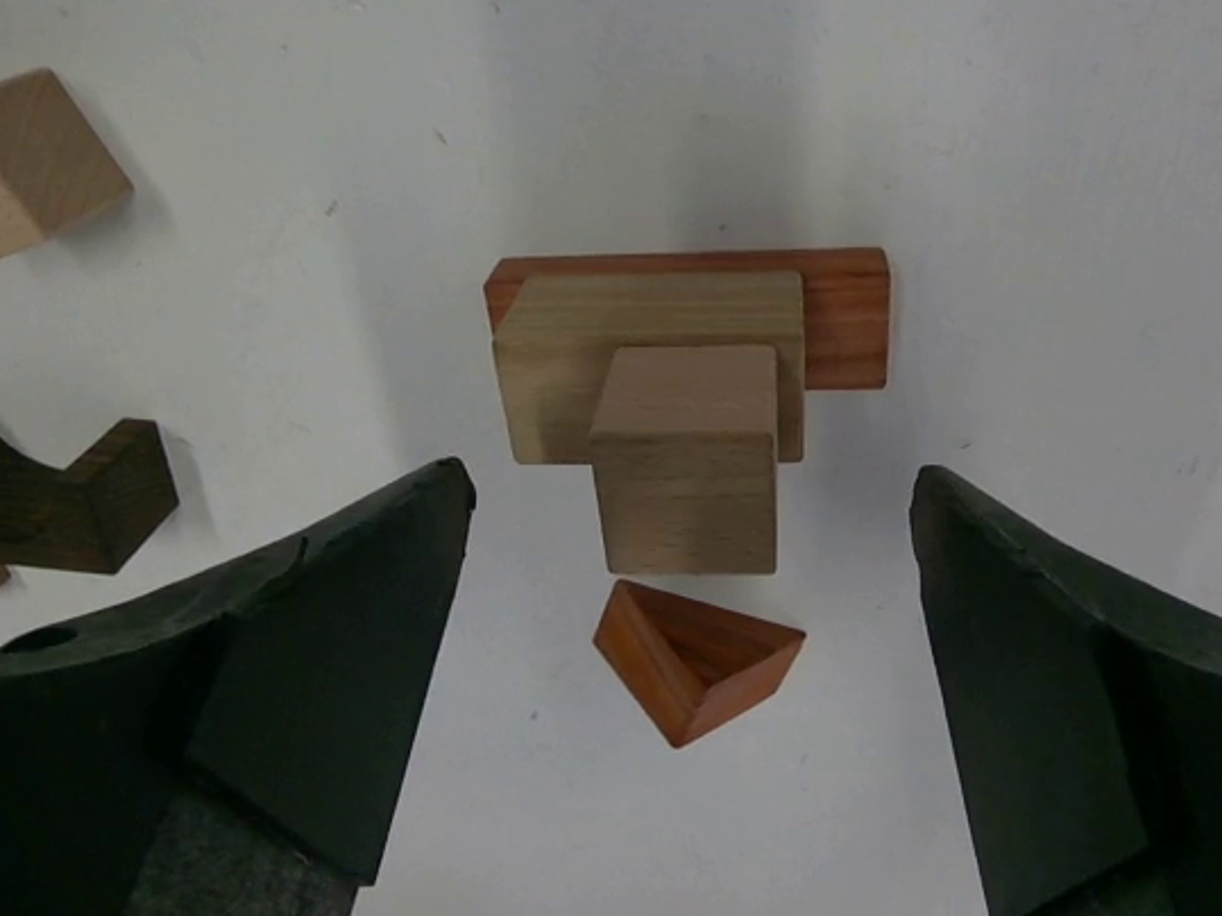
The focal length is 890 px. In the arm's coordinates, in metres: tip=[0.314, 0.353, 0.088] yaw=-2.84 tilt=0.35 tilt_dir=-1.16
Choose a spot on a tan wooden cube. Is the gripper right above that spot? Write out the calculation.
Tan wooden cube: pixel (683, 436)
Where the gripper would land: (686, 479)
Error right in the picture: about 0.000 m
Error up in the picture: about 0.010 m
Picture right, in the arm's axes = (cos(yaw), sin(yaw)) = (cos(-2.84), sin(-2.84)) = (-0.955, -0.297)
Picture up, in the arm's axes = (-sin(yaw), cos(yaw)) = (0.297, -0.955)
Move = error right * picture right + error up * picture up = 0.000 * (-0.955, -0.297) + 0.010 * (0.297, -0.955) = (0.003, -0.010) m
Goal = tip + move = (0.314, 0.353) + (0.003, -0.010) = (0.317, 0.343) m
Length of the move = sqrt(0.003^2 + (-0.010)^2) = 0.010 m
Lined up (within 0.02 m)? 0.010 < 0.02, so yes
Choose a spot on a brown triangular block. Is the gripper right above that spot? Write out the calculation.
Brown triangular block: pixel (697, 663)
Where the gripper would land: (686, 479)
Error right in the picture: about -0.003 m
Error up in the picture: about -0.101 m
Picture right, in the arm's axes = (cos(yaw), sin(yaw)) = (cos(-2.84), sin(-2.84)) = (-0.955, -0.297)
Picture up, in the arm's axes = (-sin(yaw), cos(yaw)) = (0.297, -0.955)
Move = error right * picture right + error up * picture up = -0.003 * (-0.955, -0.297) + (-0.101) * (0.297, -0.955) = (-0.027, 0.097) m
Goal = tip + move = (0.314, 0.353) + (-0.027, 0.097) = (0.287, 0.450) m
Length of the move = sqrt((-0.027)^2 + 0.097^2) = 0.101 m
Lined up (within 0.02 m)? 0.101 >= 0.02, so no
